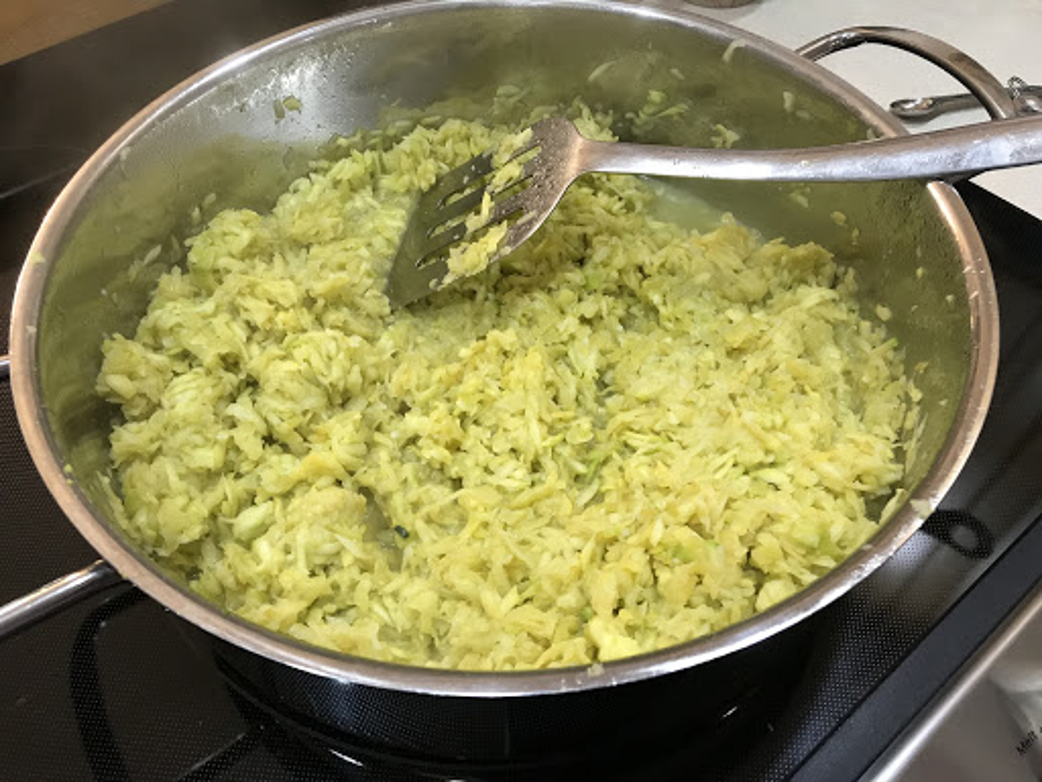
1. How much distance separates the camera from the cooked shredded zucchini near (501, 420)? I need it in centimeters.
approximately 45.6cm
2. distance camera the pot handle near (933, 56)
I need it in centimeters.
approximately 46.6cm
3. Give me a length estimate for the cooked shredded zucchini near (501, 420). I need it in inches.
approximately 10.4in
